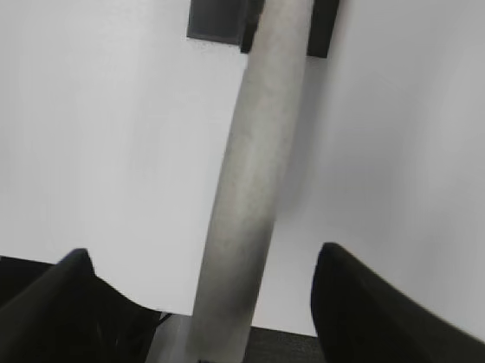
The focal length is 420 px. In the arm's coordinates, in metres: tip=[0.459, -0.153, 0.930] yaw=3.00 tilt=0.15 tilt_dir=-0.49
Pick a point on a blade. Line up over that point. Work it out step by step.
Blade: pixel (247, 191)
Where the gripper would land: (205, 276)
Error right in the image ≈ 0.010 m
Error up in the image ≈ 0.026 m
Image right, in the arm's axes = (cos(yaw), sin(yaw)) = (cos(3.00), sin(3.00)) = (-0.990, 0.141)
Image up, in the arm's axes = (-sin(yaw), cos(yaw)) = (-0.141, -0.990)
Move = error right * image right + error up * image up = 0.010 * (-0.990, 0.141) + 0.026 * (-0.141, -0.990) = (-0.014, -0.024) m
Goal = tip + move = (0.459, -0.153) + (-0.014, -0.024) = (0.445, -0.177) m
Distance to move = sqrt((-0.014)^2 + (-0.024)^2) = 0.028 m
Lined up already (within 0.02 m)? 0.028 >= 0.02, so no
